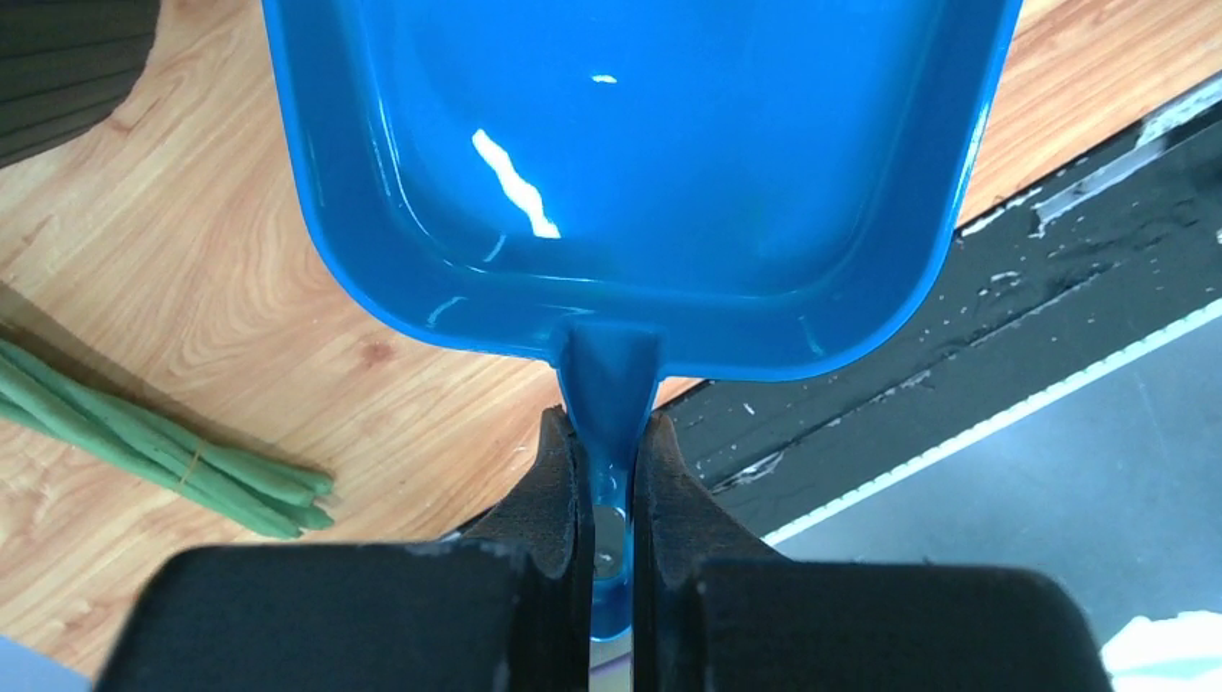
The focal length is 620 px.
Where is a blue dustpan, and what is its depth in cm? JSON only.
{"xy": [630, 188], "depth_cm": 12.4}
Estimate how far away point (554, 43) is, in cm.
11.2
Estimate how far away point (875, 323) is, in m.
0.11
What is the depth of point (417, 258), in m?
0.13
